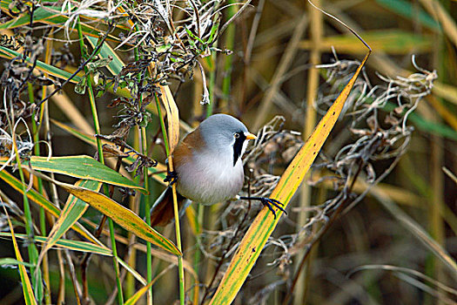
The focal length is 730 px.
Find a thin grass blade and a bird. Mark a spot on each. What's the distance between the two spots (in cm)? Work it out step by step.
Thin grass blade: at (120, 216), depth ≈ 46.1 cm
Bird: at (208, 167), depth ≈ 54.5 cm
Offset across the image ≈ 6.1 cm
Depth offset = 54.5 − 46.1 = 8.4 cm
Straight-line distance = √(offset across the image² + depth offset²) = √(6.1² + 8.4²) = 10.4 cm
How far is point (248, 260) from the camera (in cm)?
49.1
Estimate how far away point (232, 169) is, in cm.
55.3
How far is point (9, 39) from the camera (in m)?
0.47
